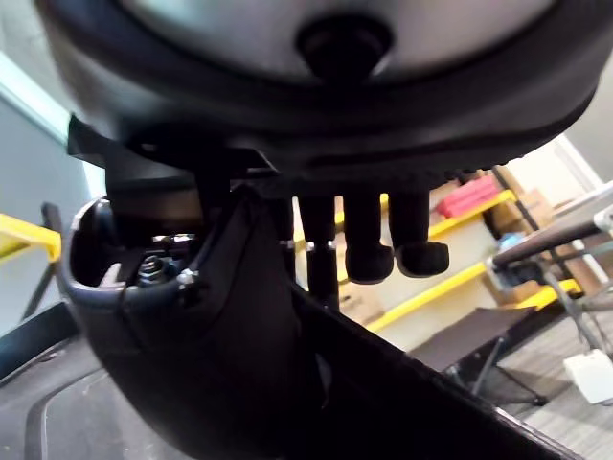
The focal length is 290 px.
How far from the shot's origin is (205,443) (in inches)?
2.43

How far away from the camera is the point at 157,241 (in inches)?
2.38

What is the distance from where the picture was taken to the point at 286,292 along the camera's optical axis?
7.2 cm

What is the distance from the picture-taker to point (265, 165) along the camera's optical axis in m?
0.066

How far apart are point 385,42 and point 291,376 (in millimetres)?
71

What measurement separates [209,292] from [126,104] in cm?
3.6

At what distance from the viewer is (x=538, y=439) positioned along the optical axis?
0.055 meters

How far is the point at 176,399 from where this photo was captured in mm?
55

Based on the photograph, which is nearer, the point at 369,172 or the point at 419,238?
the point at 369,172

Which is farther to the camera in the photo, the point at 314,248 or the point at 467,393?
the point at 314,248

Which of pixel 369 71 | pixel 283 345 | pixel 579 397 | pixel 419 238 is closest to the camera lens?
pixel 369 71

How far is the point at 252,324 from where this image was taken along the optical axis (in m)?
0.060

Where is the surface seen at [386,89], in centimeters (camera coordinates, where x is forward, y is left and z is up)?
(5.2, -1.3, 2.6)

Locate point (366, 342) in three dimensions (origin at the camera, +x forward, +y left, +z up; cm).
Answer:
(7.1, -1.3, -2.7)

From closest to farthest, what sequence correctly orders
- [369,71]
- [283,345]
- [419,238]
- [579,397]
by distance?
[369,71] → [283,345] → [419,238] → [579,397]

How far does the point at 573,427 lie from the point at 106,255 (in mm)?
1396

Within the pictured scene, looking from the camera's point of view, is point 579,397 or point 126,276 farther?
point 579,397

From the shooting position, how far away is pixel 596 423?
0.884 meters

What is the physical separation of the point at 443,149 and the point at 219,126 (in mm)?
45

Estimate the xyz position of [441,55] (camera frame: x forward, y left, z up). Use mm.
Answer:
(47, -21, 29)

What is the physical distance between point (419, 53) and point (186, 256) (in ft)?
0.170

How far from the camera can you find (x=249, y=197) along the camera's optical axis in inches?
2.59

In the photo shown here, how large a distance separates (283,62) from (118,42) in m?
0.025
